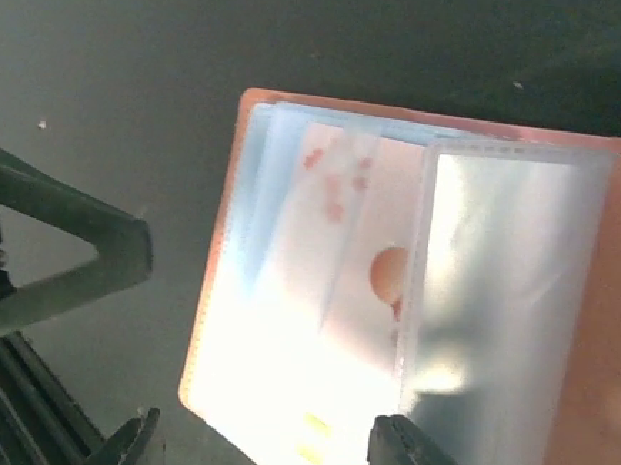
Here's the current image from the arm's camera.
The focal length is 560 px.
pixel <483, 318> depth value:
4 in.
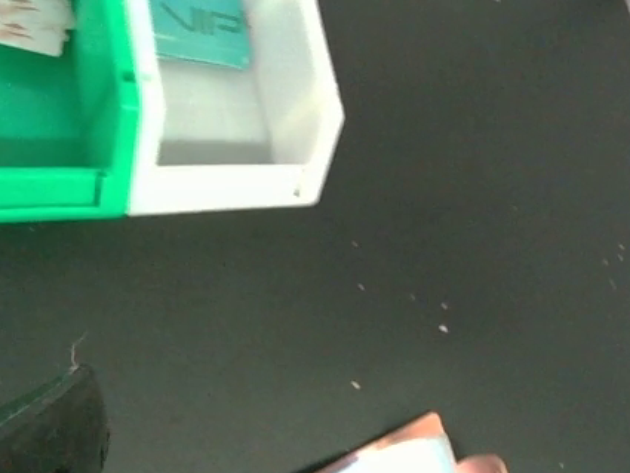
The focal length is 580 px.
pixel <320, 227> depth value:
16 in.
